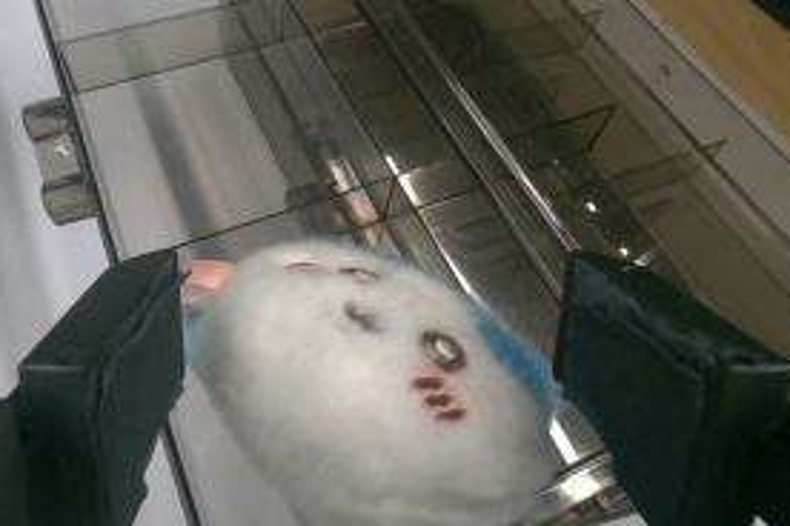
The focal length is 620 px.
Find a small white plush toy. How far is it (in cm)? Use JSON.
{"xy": [382, 393], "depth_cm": 8.5}
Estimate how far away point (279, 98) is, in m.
0.234
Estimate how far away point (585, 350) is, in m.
0.089
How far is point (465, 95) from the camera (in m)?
0.138
